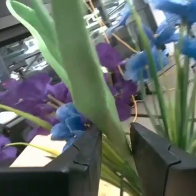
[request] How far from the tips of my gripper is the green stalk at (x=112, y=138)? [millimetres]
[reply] 16 millimetres.
